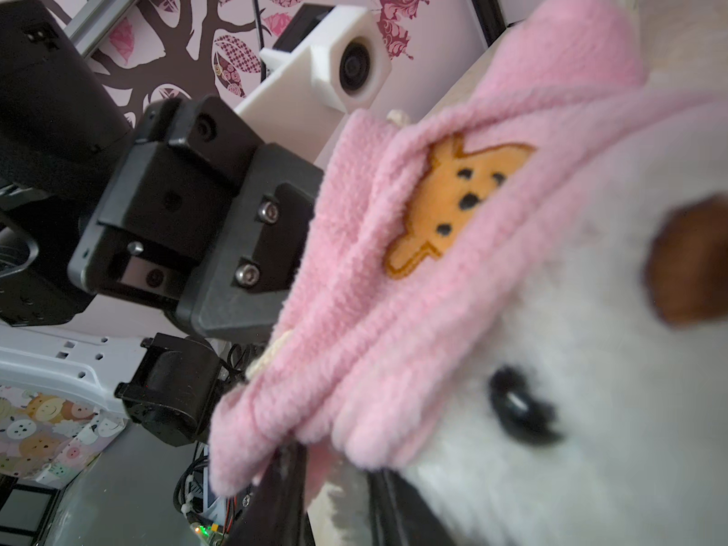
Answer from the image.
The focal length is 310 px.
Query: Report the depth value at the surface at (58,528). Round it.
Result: 51 cm.
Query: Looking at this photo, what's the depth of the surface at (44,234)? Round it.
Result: 14 cm.
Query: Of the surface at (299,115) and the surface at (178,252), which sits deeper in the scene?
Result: The surface at (299,115).
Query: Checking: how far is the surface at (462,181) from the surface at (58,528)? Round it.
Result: 84 cm.
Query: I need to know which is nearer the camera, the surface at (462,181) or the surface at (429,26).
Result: The surface at (462,181).
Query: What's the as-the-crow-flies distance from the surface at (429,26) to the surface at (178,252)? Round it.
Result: 71 cm.
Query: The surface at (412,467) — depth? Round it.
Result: 6 cm.
